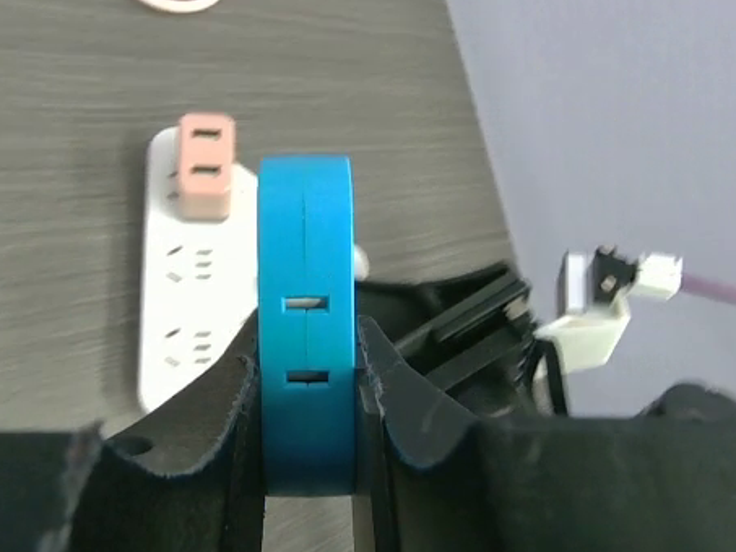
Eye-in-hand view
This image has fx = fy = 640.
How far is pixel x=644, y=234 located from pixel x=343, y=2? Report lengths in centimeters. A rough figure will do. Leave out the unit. 31
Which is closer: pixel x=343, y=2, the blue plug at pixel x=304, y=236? blue plug at pixel x=304, y=236
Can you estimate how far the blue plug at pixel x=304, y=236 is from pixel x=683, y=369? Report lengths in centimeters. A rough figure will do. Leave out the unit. 50
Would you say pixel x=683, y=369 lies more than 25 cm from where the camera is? Yes
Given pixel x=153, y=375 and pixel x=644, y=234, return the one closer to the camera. pixel x=153, y=375
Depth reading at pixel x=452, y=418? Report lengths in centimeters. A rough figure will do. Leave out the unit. 9
